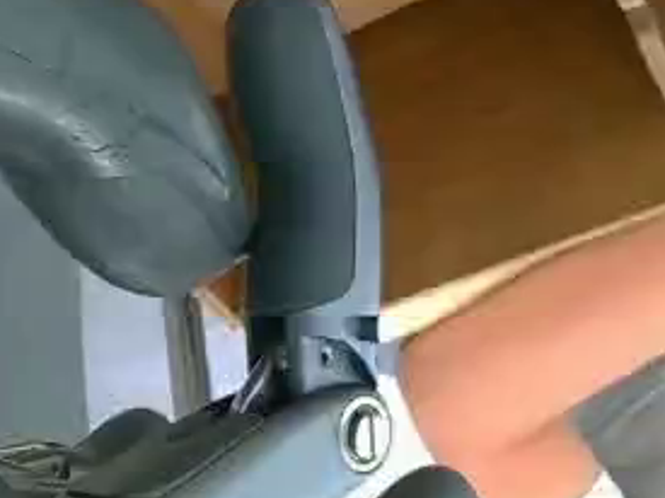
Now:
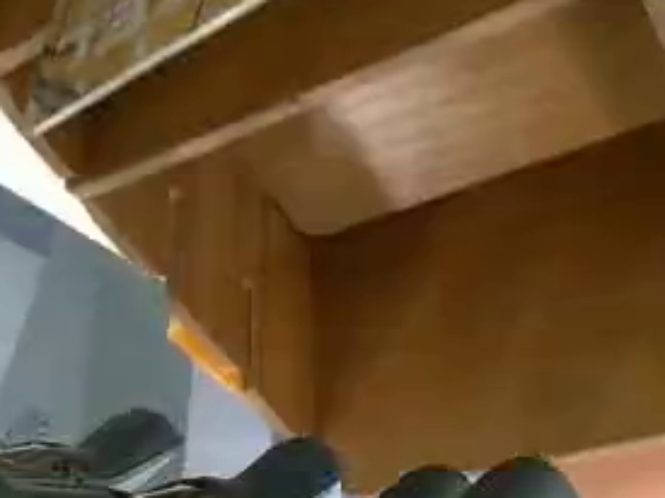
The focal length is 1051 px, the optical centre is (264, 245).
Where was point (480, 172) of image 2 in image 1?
[365, 13]
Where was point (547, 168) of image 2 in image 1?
[430, 1]
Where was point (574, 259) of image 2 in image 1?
[464, 85]
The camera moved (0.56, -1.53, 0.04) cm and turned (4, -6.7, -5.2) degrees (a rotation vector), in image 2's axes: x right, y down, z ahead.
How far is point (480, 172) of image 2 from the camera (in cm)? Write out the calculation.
Same point in image 1: (365, 13)
Lens distortion: small
Without the rotation = (365, 13) rotated by (-4, 6.7, 5.2) degrees = (506, 101)
Shift in y = 101 - 172 = -71 px
Pixels from centre = 101 - 245 = -144 px
Depth = (focal length * move down - pixels from centre * move ahead) / shift = (1051 * (-1.53) - (-144) * 0.04) / (-71) = (-1608.03 - (-5.76)) / (-71) = -1602.27 / (-71) = 22.6 cm
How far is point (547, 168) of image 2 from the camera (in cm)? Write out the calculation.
Same point in image 1: (430, 1)
Lens distortion: small
Without the rotation = (430, 1) rotated by (-4, 6.7, 5.2) degrees = (574, 94)
Shift in y = 94 - 168 = -74 px
Pixels from centre = 94 - 245 = -151 px
Depth = (focal length * move down - pixels from centre * move ahead) / shift = (1051 * (-1.53) - (-151) * 0.04) / (-74) = (-1608.03 - (-6.04)) / (-74) = -1601.99 / (-74) = 21.6 cm
